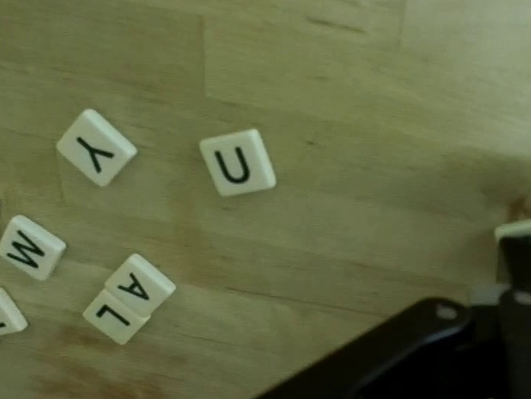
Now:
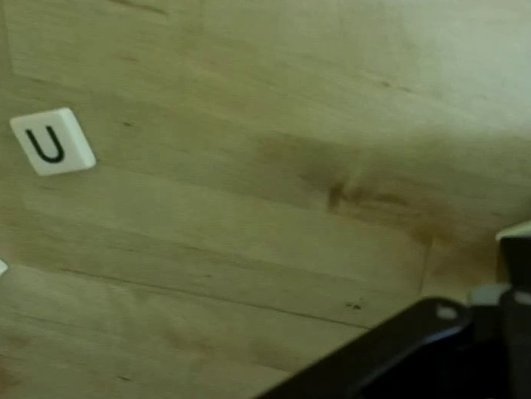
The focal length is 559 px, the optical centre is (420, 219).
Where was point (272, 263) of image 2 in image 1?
[442, 279]
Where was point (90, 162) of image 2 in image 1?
[272, 181]
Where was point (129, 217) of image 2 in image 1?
[301, 236]
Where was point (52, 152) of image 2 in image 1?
[237, 173]
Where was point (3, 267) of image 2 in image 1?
[172, 287]
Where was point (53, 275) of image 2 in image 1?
[219, 294]
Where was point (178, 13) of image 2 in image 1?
[376, 31]
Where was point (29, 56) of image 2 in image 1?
[223, 79]
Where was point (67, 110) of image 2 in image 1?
[255, 131]
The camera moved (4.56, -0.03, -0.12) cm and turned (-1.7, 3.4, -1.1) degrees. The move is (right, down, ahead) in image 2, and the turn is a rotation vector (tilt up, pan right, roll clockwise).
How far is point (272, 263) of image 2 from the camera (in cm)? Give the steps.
In image 1: (442, 279)
Lens distortion: small
With the camera's turn undone = (442, 279) rotated by (1.7, -3.4, 1.1) degrees = (408, 262)
Parallax in x = 408 - 272 = 136 px
Pixels from centre = 408 - 420 = -12 px
Depth = (focal length × move right - pixels from centre × move ahead) / parallax = (559 × 4.56 - (-12) × (-0.12)) / 136 = (2549.04 - 1.44) / 136 = 2547.6 / 136 = 18.7 cm
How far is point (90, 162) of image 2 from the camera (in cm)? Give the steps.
In image 1: (272, 181)
Lens distortion: small
With the camera's turn undone = (272, 181) rotated by (1.7, -3.4, 1.1) degrees = (236, 160)
Parallax in x = 236 - 90 = 146 px
Pixels from centre = 236 - 420 = -184 px
Depth = (focal length × move right - pixels from centre × move ahead) / parallax = (559 × 4.56 - (-184) × (-0.12)) / 146 = (2549.04 - 22.08) / 146 = 2526.96 / 146 = 17.3 cm
